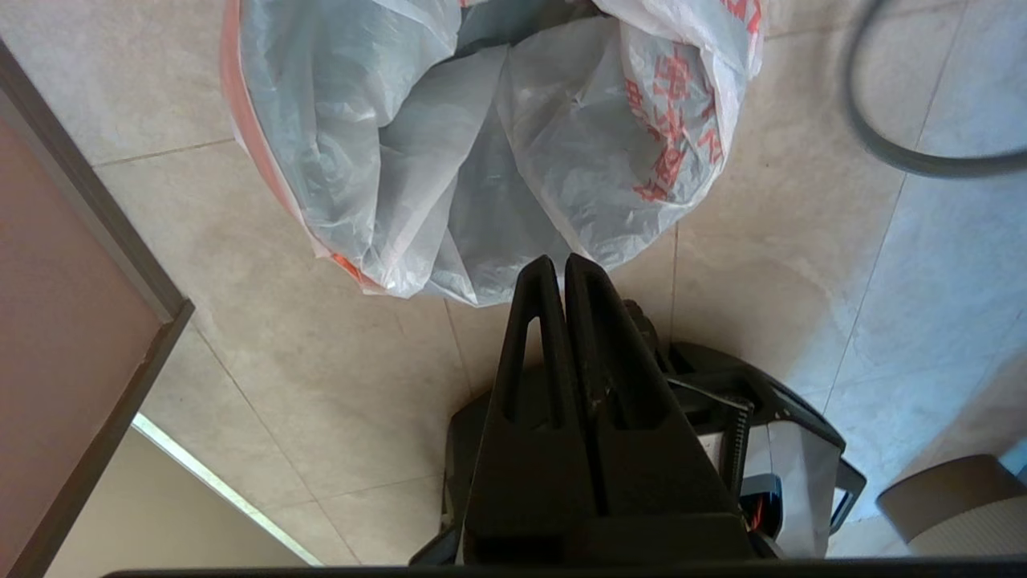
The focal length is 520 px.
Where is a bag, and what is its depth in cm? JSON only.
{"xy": [497, 155], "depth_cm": 38.9}
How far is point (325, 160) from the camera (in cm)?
27.6
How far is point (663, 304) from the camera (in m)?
0.74
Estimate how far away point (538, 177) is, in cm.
35.0
